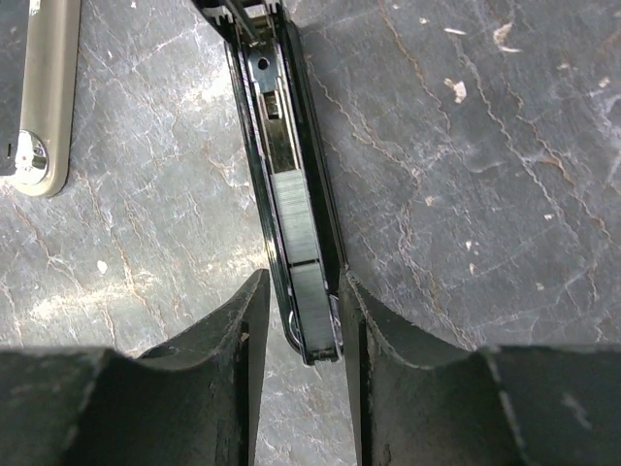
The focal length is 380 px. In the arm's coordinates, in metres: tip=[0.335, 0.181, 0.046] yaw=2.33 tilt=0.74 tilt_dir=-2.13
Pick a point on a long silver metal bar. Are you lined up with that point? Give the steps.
Long silver metal bar: pixel (44, 97)
Where the gripper would land if lowered vertically: (305, 276)
Offset right in the image ≈ -0.143 m
Offset up in the image ≈ 0.080 m
Image right, in the arm's axes = (cos(yaw), sin(yaw)) = (cos(2.33), sin(2.33)) = (-0.688, 0.725)
Image up, in the arm's axes = (-sin(yaw), cos(yaw)) = (-0.725, -0.688)
Move = offset right * image right + offset up * image up = -0.143 * (-0.688, 0.725) + 0.080 * (-0.725, -0.688) = (0.040, -0.159) m
Target = tip + move = (0.335, 0.181) + (0.040, -0.159) = (0.375, 0.022) m
Length of the move = sqrt(0.040^2 + (-0.159)^2) = 0.164 m
Lined up (within 0.02 m)? 0.164 >= 0.02, so no
